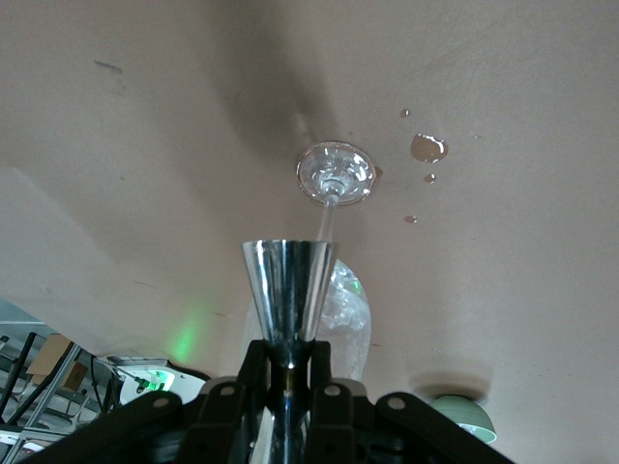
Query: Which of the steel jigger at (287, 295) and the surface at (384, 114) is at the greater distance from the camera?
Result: the surface at (384, 114)
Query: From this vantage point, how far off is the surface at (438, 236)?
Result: approx. 36.1 centimetres
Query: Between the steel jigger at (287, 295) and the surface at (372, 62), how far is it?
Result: approx. 18.1 centimetres
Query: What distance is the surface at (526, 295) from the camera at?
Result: approx. 41.1 centimetres
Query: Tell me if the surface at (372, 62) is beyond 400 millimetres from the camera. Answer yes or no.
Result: no
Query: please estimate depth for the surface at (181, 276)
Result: approx. 49.7 centimetres
